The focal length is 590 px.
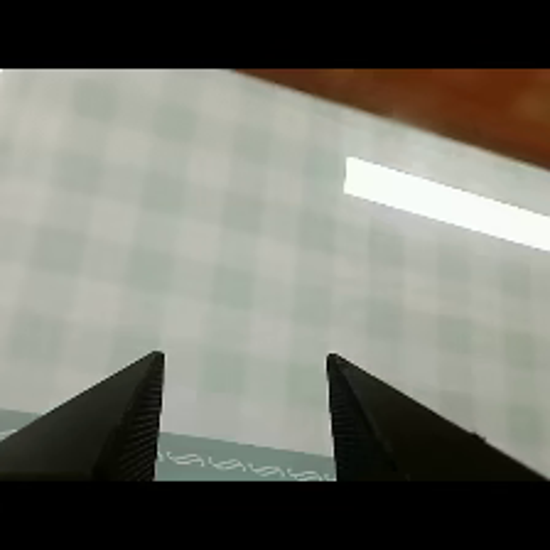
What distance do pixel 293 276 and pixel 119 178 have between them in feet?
0.62

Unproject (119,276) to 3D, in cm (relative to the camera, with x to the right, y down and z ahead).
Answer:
(-12.0, -0.7, 51.7)

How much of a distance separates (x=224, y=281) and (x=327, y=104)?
0.25 m

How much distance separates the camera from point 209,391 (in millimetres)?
505

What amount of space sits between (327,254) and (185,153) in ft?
0.56

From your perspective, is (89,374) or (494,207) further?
(494,207)

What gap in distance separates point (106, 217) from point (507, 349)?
42.2 cm

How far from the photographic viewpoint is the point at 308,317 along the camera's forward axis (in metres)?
0.56

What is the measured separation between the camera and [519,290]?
0.64 metres

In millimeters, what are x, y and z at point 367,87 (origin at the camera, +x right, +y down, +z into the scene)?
(129, -230, 686)

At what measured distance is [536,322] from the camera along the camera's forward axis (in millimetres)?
633

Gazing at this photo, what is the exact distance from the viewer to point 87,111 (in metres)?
0.56

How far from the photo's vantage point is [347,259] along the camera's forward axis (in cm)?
59.1

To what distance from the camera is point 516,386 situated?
0.60 meters

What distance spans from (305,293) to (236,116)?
20.1cm

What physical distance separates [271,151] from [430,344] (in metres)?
0.26

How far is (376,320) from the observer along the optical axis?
0.58 metres

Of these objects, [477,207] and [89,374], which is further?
[477,207]

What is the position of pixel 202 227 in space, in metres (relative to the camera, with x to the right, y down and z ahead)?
(-0.051, -0.054, 0.558)

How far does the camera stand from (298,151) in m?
0.62
